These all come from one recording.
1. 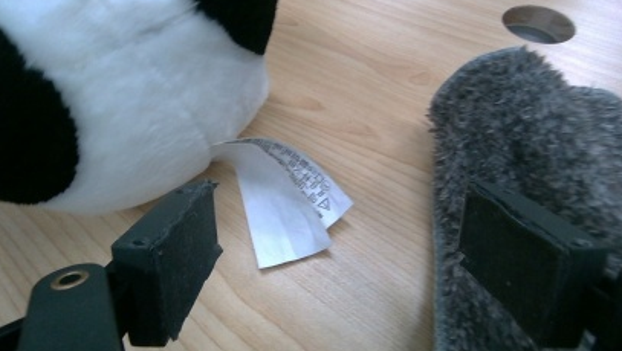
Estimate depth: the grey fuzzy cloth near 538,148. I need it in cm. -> Around 12.5 centimeters.
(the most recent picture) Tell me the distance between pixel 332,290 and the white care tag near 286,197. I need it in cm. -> Somewhere around 5.1 centimeters.
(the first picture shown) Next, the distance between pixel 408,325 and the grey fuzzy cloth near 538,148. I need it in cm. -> 8.6 centimeters
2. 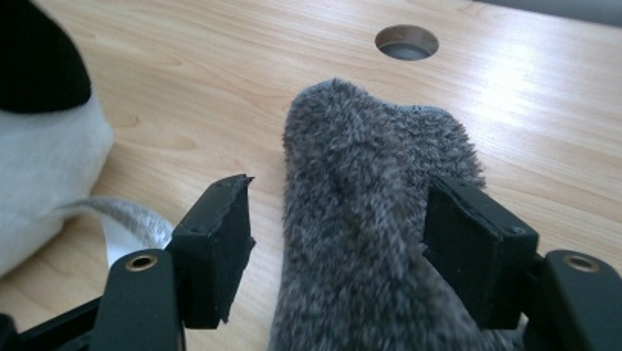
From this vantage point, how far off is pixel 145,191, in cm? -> Pixel 145,191 sits about 19.1 centimeters away.
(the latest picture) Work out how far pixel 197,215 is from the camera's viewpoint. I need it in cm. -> I'd estimate 7.6 centimeters.
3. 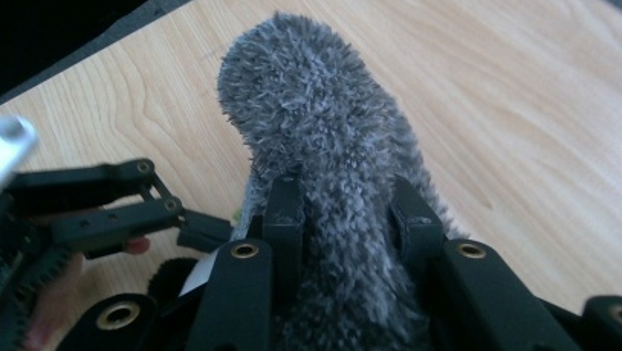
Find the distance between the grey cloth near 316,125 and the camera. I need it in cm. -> Approximately 9.4 centimeters.
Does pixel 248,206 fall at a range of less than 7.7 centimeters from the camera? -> Nope
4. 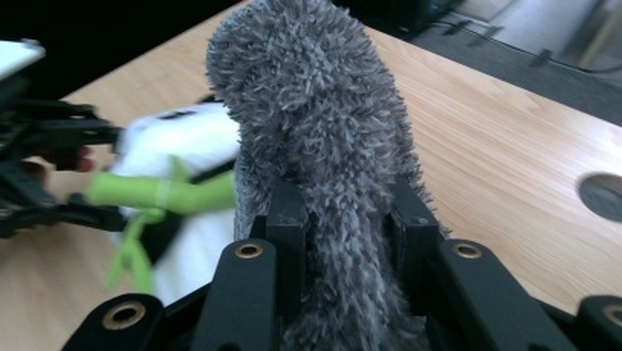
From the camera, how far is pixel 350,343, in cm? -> About 7.3 centimeters.
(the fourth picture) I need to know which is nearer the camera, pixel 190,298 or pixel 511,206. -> Pixel 190,298 is nearer the lens.
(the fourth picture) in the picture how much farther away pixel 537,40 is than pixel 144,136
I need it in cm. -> Approximately 118.2 centimeters.
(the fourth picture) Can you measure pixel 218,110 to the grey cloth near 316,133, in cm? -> Estimated: 17.7 centimeters.
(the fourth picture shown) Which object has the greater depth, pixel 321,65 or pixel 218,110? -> I'd go with pixel 218,110.
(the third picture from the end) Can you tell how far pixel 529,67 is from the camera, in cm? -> 24.0 centimeters from the camera.
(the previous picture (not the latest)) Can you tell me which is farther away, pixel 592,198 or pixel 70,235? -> My answer is pixel 592,198.
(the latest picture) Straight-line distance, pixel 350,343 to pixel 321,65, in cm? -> Roughly 6.8 centimeters.
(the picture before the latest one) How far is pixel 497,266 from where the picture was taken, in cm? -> Somewhere near 6.6 centimeters.
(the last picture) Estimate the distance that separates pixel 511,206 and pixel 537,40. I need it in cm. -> About 149.9 centimeters apart.
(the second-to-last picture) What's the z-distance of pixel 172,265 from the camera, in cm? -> Somewhere near 17.1 centimeters.
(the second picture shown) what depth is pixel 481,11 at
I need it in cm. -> Its depth is about 28.6 centimeters.
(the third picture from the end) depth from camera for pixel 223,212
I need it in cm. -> It's about 7.7 centimeters away.
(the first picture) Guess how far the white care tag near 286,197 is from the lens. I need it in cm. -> Estimated at 16.8 centimeters.
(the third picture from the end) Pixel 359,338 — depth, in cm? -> Depth: 10.4 centimeters.
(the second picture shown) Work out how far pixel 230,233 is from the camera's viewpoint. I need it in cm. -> It's roughly 7.9 centimeters from the lens.
